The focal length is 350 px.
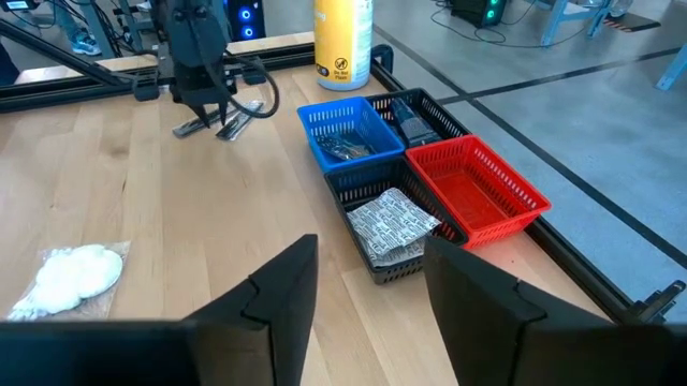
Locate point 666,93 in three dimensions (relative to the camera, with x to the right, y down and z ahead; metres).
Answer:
(2.200, -0.668, 2.333)

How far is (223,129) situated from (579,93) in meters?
2.578

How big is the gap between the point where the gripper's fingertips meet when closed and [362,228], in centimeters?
30.4

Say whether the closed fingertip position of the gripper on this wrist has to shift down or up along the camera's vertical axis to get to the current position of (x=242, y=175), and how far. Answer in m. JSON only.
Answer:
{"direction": "up", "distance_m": 0.044}

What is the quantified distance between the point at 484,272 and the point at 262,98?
65.5 centimetres

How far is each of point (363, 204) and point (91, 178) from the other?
0.399 metres

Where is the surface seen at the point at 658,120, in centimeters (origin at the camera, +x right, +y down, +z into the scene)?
(193.5, -43.8, 209.9)

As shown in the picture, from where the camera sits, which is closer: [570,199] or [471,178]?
[471,178]

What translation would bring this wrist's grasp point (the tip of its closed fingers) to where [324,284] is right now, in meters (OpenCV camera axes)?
(-0.028, 0.083, 0.274)

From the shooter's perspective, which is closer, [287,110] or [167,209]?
[167,209]

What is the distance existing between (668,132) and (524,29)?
5.435 feet

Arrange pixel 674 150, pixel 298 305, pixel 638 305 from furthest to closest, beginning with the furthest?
pixel 674 150
pixel 638 305
pixel 298 305

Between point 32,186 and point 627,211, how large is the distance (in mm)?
2050

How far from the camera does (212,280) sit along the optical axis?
386 millimetres

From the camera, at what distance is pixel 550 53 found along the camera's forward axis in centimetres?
280.6

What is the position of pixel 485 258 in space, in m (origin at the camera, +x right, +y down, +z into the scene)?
(0.170, 0.078, 0.406)

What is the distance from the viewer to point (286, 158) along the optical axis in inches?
21.30

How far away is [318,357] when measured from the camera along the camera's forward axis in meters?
0.327

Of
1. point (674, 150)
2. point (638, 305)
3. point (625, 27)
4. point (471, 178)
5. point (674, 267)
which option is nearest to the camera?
point (638, 305)

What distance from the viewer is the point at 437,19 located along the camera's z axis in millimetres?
3368

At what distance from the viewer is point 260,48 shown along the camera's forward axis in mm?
811

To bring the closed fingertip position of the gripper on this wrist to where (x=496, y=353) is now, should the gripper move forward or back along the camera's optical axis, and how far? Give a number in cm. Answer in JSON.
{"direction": "back", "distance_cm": 4.2}

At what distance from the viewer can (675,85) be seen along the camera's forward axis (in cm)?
241.0

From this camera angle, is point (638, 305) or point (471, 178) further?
point (471, 178)

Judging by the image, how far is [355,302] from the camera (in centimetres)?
36.7

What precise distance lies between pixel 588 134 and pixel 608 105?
0.442 meters

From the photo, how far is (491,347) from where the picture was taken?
2.70 inches
